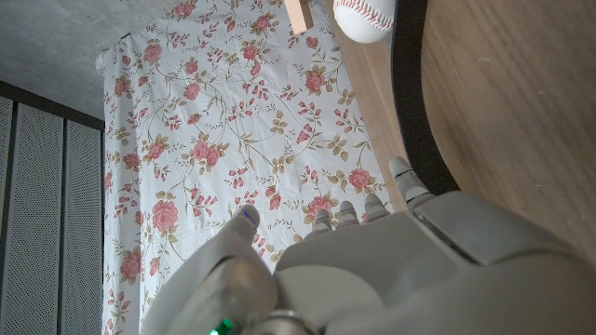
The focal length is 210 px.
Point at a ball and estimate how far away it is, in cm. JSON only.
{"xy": [366, 19], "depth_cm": 18.9}
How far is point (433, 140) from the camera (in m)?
0.223
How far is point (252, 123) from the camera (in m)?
0.617
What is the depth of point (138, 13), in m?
0.930
